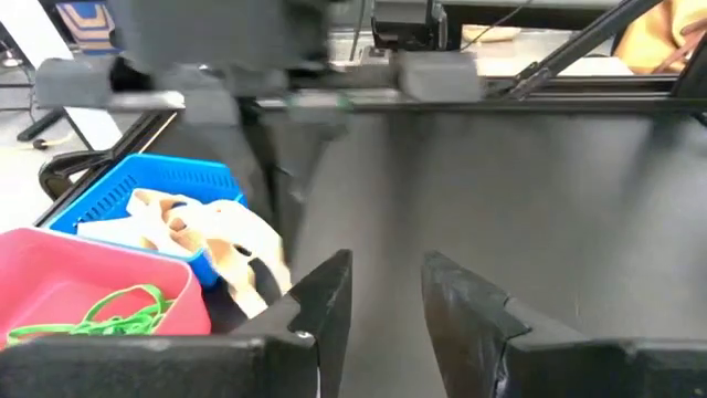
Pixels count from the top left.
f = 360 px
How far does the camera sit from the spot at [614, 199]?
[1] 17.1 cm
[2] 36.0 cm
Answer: 2
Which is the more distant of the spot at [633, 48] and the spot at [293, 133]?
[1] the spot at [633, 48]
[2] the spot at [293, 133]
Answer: 1
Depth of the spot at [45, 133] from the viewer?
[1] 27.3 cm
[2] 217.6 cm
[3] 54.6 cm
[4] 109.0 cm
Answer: 2
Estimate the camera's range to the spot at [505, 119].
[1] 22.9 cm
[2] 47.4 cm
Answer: 2
